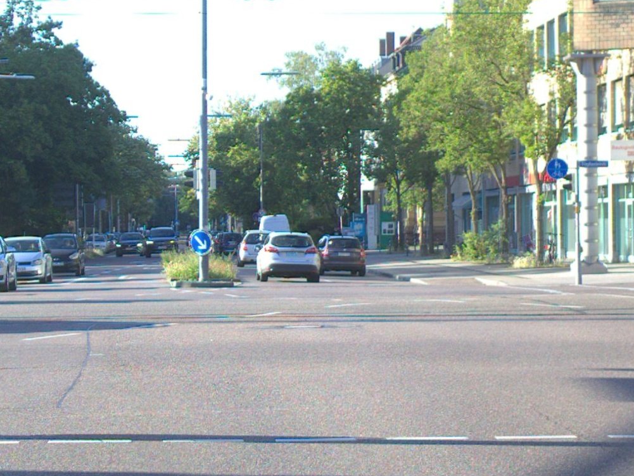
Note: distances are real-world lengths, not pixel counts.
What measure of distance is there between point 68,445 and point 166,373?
557 cm

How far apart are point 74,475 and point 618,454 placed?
335cm

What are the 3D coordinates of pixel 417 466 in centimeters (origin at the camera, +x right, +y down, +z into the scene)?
(58, 130, 1252)

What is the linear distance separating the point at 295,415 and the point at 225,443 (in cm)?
184

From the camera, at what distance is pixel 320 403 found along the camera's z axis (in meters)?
16.1

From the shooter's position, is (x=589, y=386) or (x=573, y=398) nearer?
(x=573, y=398)

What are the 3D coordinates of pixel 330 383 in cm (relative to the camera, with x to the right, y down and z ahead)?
(12, 118, 1779)

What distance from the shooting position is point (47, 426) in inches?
578

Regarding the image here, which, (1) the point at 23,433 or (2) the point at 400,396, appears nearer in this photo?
(1) the point at 23,433

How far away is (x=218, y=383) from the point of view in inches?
705

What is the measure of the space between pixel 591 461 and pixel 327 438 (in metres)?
1.92

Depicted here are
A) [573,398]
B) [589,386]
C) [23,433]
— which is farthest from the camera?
[589,386]

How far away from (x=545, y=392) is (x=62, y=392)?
12.6 feet

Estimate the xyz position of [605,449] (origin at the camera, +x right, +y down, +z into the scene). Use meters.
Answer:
(1.75, 1.28, 13.27)

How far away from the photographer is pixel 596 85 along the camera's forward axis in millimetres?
76306

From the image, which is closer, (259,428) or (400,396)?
(259,428)

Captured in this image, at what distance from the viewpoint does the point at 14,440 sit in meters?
13.9

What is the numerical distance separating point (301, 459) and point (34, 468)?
1.57 m

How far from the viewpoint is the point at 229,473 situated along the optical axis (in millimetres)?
12215

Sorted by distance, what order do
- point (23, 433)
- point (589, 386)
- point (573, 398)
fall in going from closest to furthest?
point (23, 433) < point (573, 398) < point (589, 386)

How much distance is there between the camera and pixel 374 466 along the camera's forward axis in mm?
12544

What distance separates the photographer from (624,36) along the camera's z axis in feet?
220

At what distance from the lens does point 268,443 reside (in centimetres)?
1357
